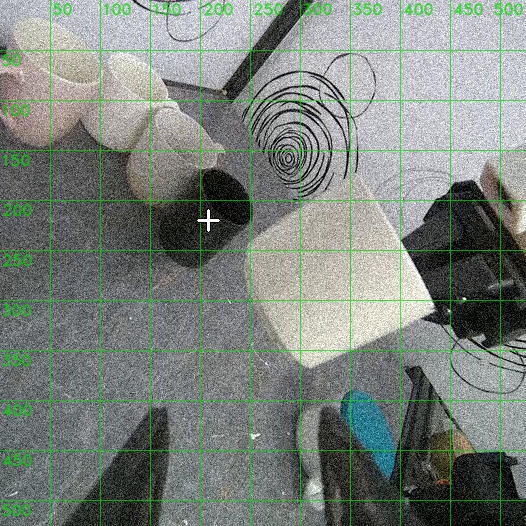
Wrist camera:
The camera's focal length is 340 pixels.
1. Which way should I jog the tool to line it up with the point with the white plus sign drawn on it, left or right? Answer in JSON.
{"answer": "left"}
